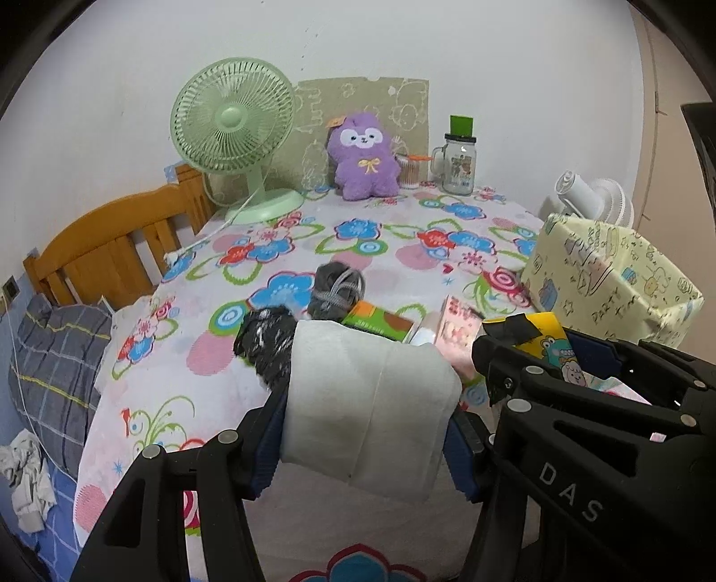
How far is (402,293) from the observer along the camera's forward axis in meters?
0.29

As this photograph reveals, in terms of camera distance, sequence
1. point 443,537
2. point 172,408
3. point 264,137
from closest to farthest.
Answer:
point 443,537 < point 172,408 < point 264,137

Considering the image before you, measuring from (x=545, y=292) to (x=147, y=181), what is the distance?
86.2 cm

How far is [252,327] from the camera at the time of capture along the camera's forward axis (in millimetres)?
193

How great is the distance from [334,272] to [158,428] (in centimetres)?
20.8

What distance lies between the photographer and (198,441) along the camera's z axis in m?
0.17

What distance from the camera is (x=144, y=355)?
234mm

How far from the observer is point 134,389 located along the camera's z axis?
19.9 cm

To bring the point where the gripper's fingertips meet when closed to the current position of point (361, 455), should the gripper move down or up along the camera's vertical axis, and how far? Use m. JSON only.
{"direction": "down", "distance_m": 0.018}

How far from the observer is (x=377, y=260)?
346mm

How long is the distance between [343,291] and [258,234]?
0.931 ft

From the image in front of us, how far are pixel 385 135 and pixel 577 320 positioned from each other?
53.9 centimetres

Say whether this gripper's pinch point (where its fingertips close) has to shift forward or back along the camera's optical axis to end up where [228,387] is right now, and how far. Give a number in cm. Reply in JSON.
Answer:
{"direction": "forward", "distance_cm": 7.8}

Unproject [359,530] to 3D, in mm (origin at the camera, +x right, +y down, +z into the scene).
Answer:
(-1, 128, 125)

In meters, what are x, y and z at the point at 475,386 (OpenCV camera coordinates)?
(0.091, 0.058, 0.200)

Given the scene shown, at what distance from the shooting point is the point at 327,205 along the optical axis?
52.5 centimetres

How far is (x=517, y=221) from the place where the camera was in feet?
1.47

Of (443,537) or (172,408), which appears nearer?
(443,537)

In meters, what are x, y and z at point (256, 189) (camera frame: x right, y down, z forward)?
(-0.216, -0.254, 0.497)

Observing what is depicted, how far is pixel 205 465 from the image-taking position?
0.191ft

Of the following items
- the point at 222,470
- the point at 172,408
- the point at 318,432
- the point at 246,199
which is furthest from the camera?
the point at 246,199

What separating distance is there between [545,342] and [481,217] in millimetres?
411

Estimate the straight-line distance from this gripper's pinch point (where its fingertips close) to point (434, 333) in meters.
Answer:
0.11

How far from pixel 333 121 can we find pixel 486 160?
44.0 cm

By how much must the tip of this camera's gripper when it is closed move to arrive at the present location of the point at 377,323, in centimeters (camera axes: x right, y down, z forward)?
(1.3, -2.7, 9.0)
